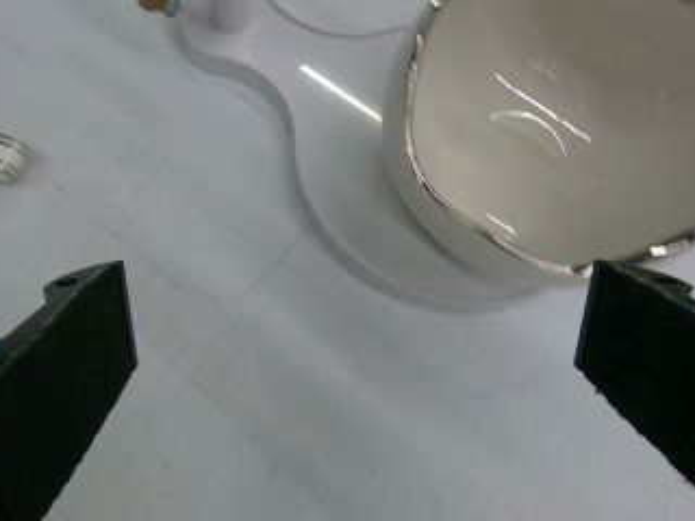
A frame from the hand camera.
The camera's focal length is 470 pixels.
(1) is the camera less than 30 cm away from pixel (437, 417)
Return a boolean.
Solution: true
(2) What depth does the camera see the bowl seen at (583, 120) at?
Solution: about 21.2 cm
(3) What depth does the camera see pixel (326, 233) at?
Solution: about 22.6 cm
(4) the depth at pixel (196, 157)?
Solution: about 24.0 cm
(5) Is the gap between the camera and pixel (452, 498) smaller than 10 cm? Return a boolean.
Solution: false
(6) pixel (51, 196) or pixel (118, 37) nearer to camera
Solution: pixel (51, 196)
(7) Quick one: depth of pixel (604, 66)?
Solution: about 19.7 cm
